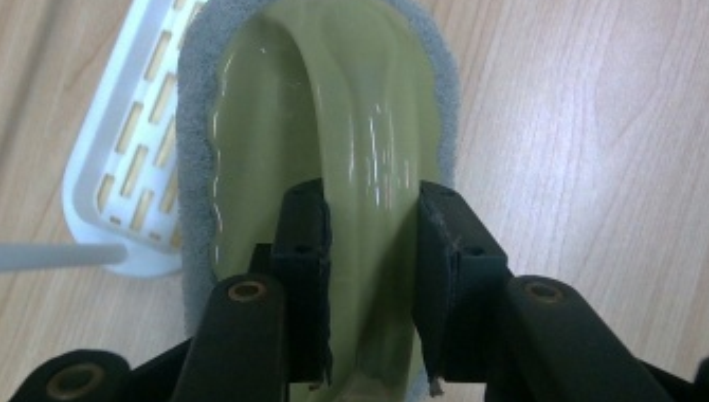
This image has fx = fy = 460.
(1) Given 0.26m, is the spot at pixel (x=77, y=276) nearer the camera than that?
Solution: yep
(2) Depth ordering question: the spot at pixel (x=398, y=288) in front of the white slotted tray seen at (x=125, y=153) relative to the camera?
Solution: yep
(3) Estimate the real-world distance between the spot at pixel (x=20, y=318) and the white slotted tray seen at (x=125, y=153). Tell me briefly.
Solution: Looks like 0.088m.
(4) The spot at pixel (x=593, y=151) — depth? Answer in a sentence.
Solution: The camera is 0.187m from the spot at pixel (x=593, y=151).
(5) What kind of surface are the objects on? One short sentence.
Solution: They're on a light wood-grain surface.
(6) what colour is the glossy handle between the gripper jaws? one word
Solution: Green
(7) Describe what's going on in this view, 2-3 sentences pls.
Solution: Two dark gripper jaws are positioned on either side of the handle of a glossy green plastic scrubber with a grey-blue sponge-like pad. To its left is a white slotted piece with a thin pale rod extending off the left edge. Everything sits on a light wood-grain surface.
